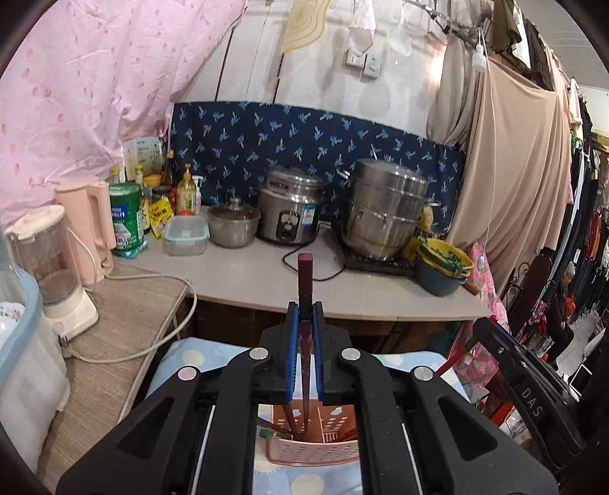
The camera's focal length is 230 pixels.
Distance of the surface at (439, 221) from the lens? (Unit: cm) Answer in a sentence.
The camera's distance to the surface at (439, 221) comes out to 100.7 centimetres.
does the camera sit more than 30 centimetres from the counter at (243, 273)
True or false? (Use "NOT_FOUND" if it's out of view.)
true
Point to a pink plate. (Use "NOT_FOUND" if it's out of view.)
NOT_FOUND
